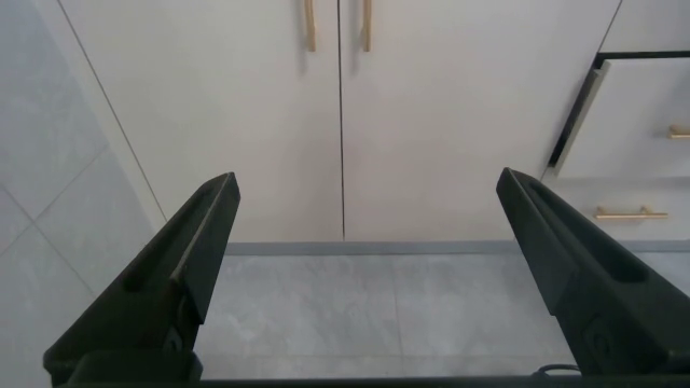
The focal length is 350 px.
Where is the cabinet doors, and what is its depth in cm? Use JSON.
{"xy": [432, 108], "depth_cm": 61.1}
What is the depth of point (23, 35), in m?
0.469
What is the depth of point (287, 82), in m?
0.574
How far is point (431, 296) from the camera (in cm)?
87.9
